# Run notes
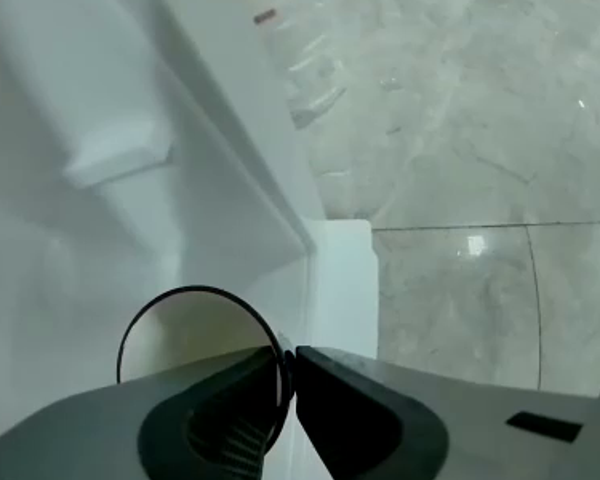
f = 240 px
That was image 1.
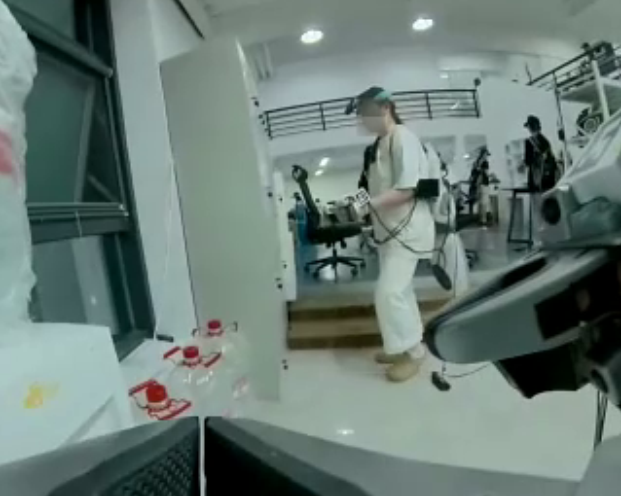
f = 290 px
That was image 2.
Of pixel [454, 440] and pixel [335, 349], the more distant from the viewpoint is pixel [335, 349].
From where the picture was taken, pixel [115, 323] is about fifty-seven inches away.
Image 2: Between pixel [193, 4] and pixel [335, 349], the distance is one hundred twenty-four inches.
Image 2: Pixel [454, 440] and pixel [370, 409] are seventeen inches apart.
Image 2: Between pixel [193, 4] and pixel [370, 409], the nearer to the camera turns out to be pixel [370, 409].
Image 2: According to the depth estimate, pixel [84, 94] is forty-eight inches from the camera.
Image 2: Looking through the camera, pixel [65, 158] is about forty-four inches away.
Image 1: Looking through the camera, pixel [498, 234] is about nine inches away.
